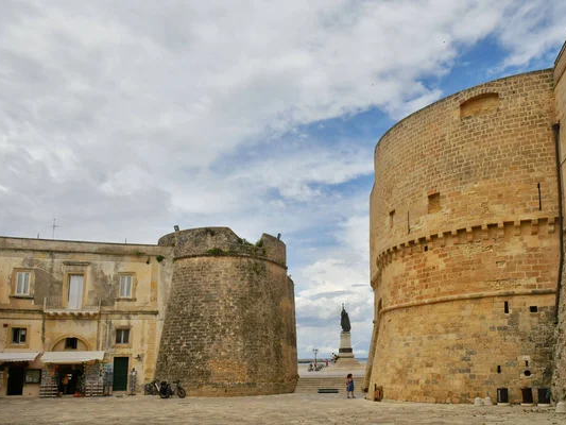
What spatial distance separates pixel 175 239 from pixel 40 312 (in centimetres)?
614

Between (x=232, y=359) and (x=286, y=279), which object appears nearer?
(x=232, y=359)

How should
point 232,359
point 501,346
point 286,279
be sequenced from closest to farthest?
point 501,346 < point 232,359 < point 286,279

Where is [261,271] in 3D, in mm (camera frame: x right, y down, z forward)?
(-927, 2578, 26058)

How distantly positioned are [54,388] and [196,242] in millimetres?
7966

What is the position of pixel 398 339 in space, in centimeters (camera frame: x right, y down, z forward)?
(341, 374, 1746)

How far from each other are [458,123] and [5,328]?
18821 mm

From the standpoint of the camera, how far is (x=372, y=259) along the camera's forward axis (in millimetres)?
25265

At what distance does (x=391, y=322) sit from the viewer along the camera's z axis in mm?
18289

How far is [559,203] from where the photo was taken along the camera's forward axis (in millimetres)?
14624

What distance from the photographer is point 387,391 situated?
56.9 feet

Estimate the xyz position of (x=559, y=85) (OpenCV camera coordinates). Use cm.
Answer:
(702, -323, 1498)

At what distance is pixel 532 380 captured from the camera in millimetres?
13857

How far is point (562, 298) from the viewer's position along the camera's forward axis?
1396 centimetres

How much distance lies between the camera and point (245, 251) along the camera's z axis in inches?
1015

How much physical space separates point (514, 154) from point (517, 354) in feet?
16.7

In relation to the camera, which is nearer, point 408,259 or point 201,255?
point 408,259

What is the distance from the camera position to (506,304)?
14839 millimetres

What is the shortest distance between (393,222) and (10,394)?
16.3m

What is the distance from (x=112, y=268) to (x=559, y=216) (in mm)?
17887

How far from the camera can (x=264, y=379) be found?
24.4 m

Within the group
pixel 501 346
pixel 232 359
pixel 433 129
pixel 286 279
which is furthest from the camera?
pixel 286 279

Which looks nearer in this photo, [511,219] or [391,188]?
[511,219]
